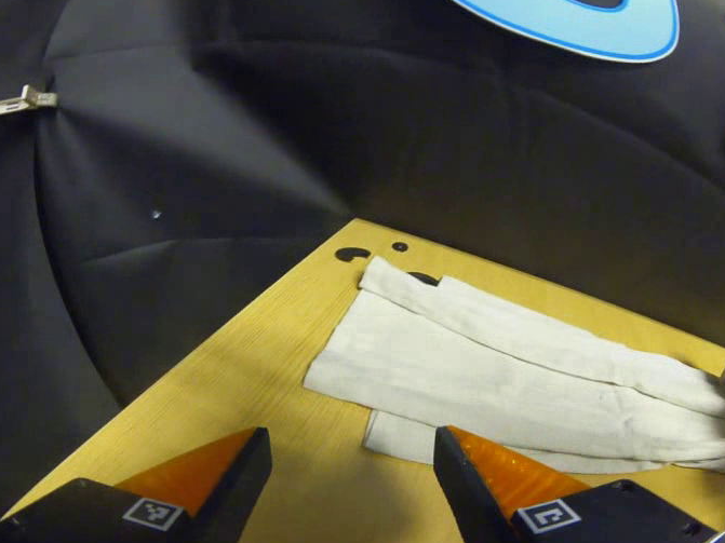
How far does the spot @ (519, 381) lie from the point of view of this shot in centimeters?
29.2
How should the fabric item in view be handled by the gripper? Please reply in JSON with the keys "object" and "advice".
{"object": "white cloth", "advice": "Pinch a single edge or corner gently and lift slowly, so that the folds are not disturbed more than necessary."}
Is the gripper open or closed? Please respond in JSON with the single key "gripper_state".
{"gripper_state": "open"}
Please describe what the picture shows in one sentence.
A folded white cloth lies on a light wooden surface in front of a black sheet backdrop, with two black and orange gripper fingers visible at the bottom edge.
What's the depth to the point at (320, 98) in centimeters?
39.0
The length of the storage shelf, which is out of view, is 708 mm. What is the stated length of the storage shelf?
708 mm
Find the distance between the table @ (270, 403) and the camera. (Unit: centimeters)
23.7
